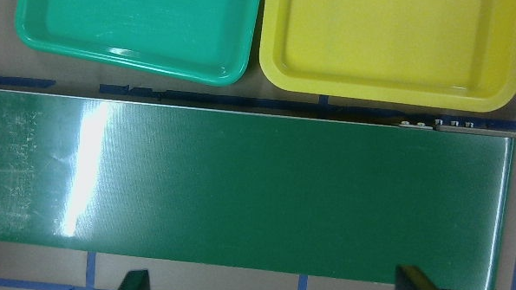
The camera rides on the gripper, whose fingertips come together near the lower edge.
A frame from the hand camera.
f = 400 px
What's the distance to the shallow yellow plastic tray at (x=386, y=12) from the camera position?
Depth: 0.426 m.
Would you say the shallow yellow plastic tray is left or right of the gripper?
Right, judging by the image.
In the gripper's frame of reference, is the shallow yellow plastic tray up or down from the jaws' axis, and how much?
You need 0.153 m up.
